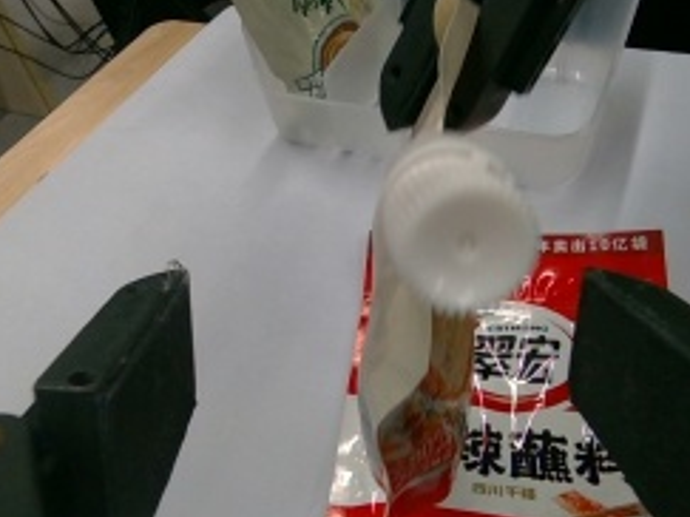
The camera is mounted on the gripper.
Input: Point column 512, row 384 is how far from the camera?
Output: 30.2 centimeters
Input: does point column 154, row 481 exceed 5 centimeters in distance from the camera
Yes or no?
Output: Yes
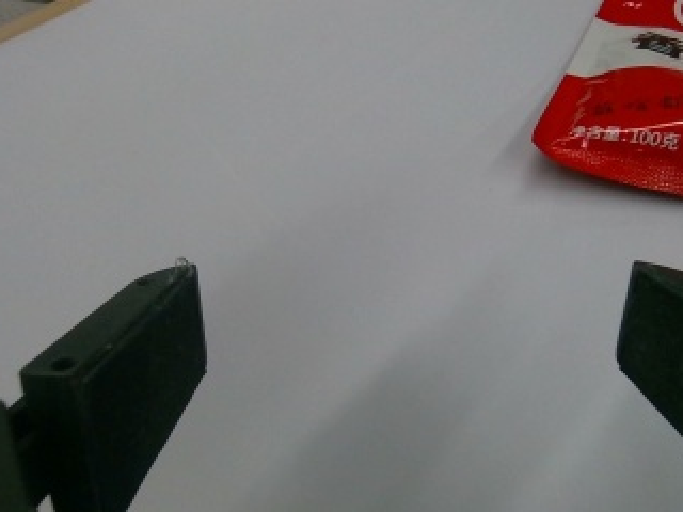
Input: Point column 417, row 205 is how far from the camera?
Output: 18.8 centimeters
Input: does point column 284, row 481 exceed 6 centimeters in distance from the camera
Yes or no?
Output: Yes
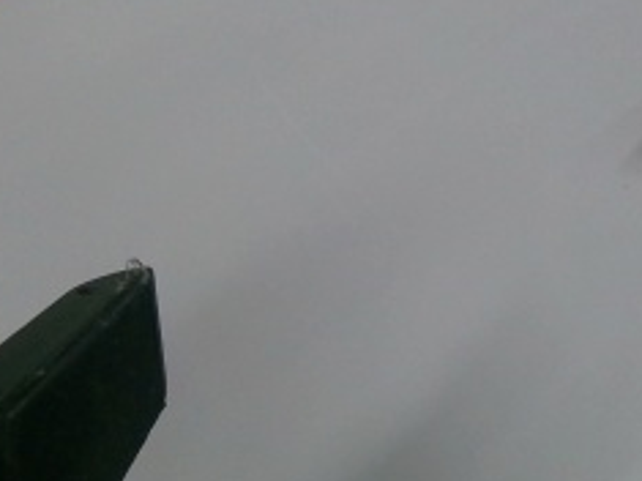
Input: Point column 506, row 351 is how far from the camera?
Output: 16.6 centimeters
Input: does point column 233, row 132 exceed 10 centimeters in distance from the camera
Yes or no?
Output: Yes
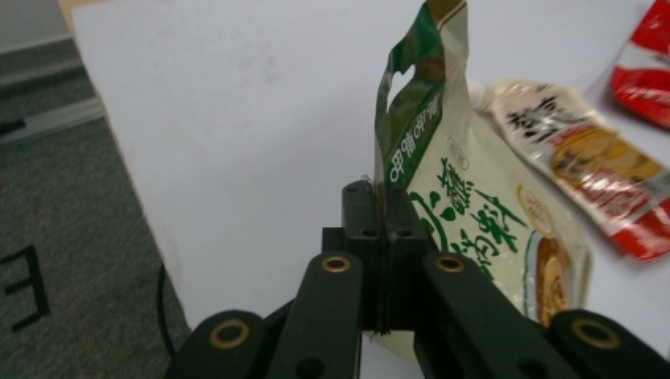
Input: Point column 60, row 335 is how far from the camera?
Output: 74.7 centimeters
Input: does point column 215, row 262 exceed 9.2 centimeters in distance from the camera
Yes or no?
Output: Yes
